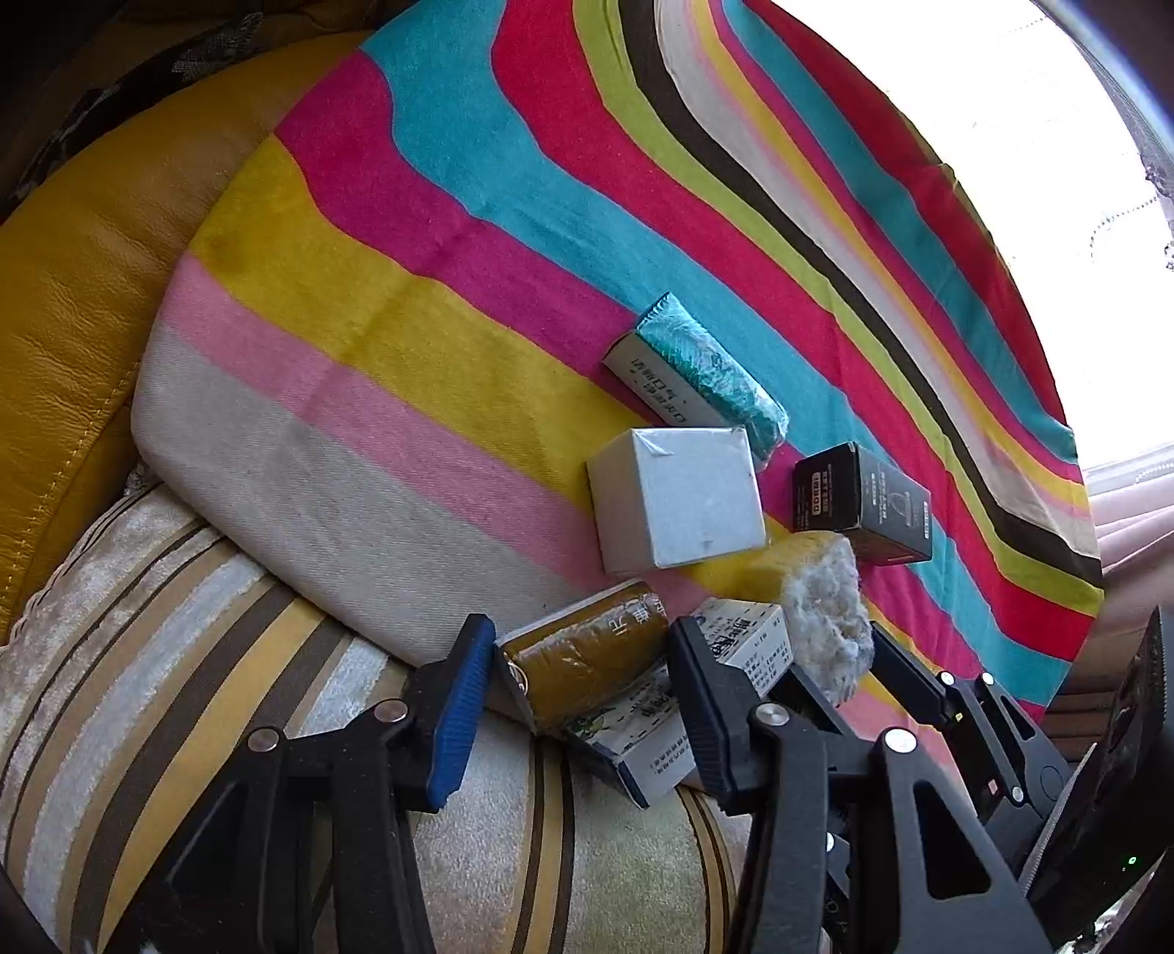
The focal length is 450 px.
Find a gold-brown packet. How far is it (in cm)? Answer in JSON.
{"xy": [588, 661], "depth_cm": 10.5}
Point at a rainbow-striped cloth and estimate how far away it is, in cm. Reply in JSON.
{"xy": [456, 243], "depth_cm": 14.9}
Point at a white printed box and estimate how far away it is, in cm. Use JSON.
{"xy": [656, 732], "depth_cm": 10.4}
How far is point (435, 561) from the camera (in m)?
0.13
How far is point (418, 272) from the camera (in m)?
0.14
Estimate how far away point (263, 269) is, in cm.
11.1
